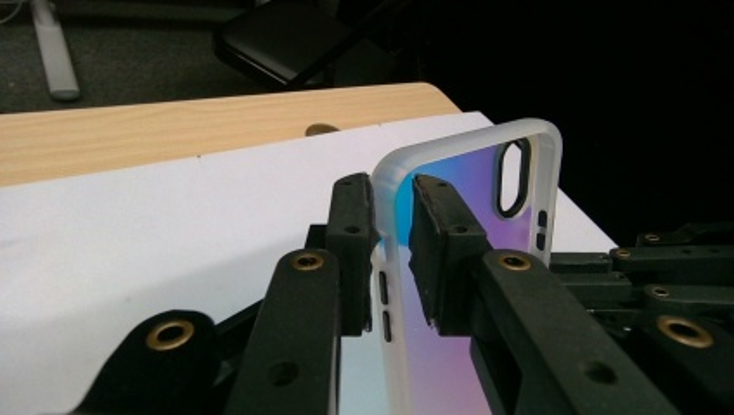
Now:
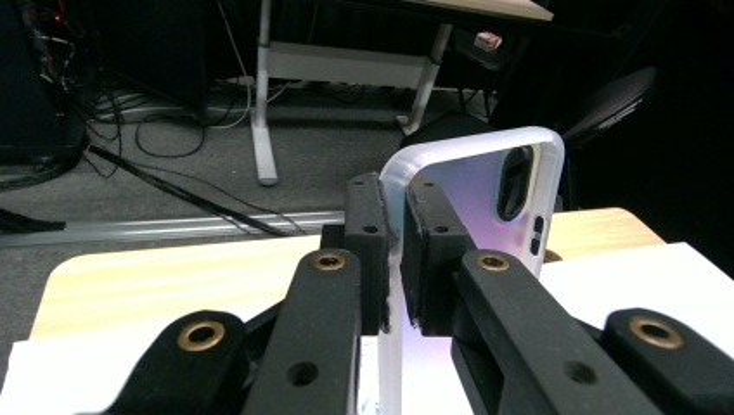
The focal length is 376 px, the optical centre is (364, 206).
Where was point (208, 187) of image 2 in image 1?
out of view
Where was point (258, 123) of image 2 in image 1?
[43, 19]
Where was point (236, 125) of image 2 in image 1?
[9, 21]
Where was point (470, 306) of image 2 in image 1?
on the gripper
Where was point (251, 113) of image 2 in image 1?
[32, 5]
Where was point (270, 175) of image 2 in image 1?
[68, 87]
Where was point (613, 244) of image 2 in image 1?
[408, 117]
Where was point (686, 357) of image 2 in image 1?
on the gripper
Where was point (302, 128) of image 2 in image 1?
[115, 29]
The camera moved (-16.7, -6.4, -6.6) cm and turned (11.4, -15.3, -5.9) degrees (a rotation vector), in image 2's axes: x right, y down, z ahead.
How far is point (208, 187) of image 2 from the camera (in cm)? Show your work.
Same point in image 1: out of view, so can't triangulate
Estimated depth ≈ 133.0 cm
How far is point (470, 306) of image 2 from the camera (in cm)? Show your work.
Same point in image 1: it moves with the camera, so can't triangulate
Estimated depth ≈ 7.1 cm
